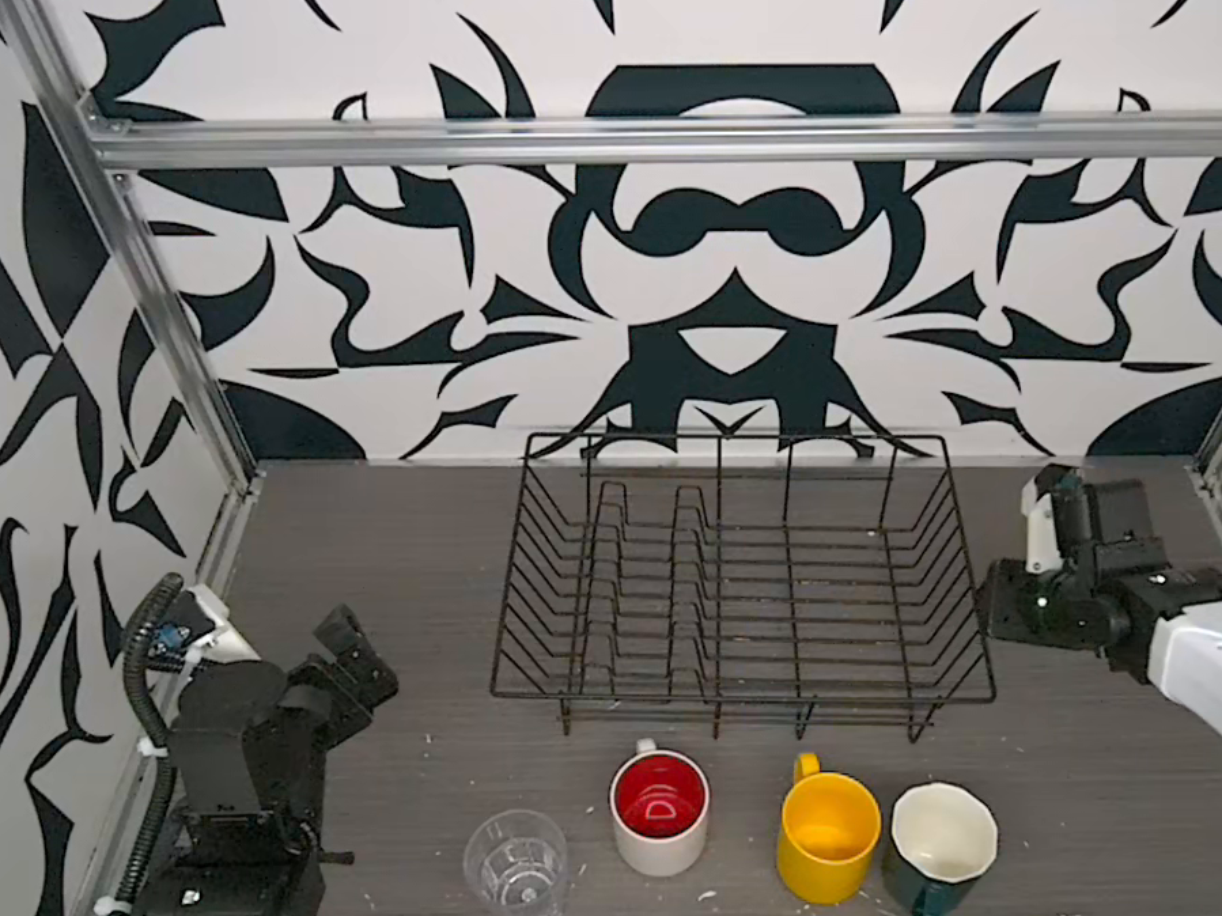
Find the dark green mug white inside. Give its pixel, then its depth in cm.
(939, 832), 85.9 cm
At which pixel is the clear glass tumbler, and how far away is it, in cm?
(515, 866), 91.0 cm
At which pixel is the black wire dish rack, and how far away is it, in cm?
(717, 572), 110.3 cm
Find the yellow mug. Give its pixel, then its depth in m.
(829, 828), 0.914 m
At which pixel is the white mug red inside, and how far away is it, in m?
(658, 799), 0.937 m
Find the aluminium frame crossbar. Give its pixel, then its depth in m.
(106, 143), 0.948 m
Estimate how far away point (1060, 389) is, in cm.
120.1
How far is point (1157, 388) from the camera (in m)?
1.20
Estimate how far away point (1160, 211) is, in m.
1.03
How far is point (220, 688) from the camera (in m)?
0.56
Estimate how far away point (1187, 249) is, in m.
1.07
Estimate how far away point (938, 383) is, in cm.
120.4
